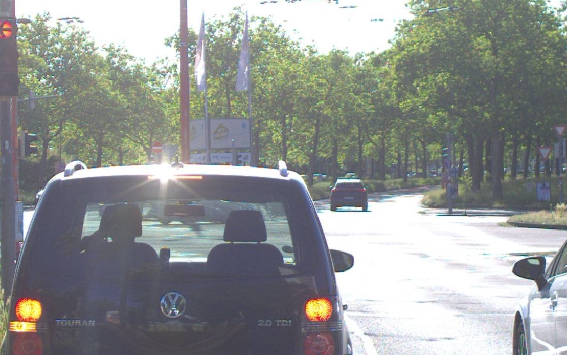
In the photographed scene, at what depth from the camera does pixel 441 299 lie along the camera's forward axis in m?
24.5

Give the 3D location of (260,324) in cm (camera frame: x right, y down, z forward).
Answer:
(-10, 66, 793)

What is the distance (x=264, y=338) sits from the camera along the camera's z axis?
7938 mm

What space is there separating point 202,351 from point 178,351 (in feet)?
0.37

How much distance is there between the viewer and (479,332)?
736 inches

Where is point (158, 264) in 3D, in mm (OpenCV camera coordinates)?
(-694, 477, 9727)

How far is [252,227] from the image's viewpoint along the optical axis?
818cm

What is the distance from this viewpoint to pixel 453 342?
56.9 ft

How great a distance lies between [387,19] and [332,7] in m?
2.39

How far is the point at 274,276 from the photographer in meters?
8.06

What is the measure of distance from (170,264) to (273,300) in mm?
1926

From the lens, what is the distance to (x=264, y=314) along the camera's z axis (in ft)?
26.2

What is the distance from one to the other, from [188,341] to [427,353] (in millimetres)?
8301

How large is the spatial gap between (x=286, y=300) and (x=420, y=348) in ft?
29.1

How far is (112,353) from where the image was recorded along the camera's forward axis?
8.01 metres

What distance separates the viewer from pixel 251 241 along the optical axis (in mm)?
8081

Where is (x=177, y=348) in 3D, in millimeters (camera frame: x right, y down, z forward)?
(-489, 778, 8044)

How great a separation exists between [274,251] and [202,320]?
18.0 inches
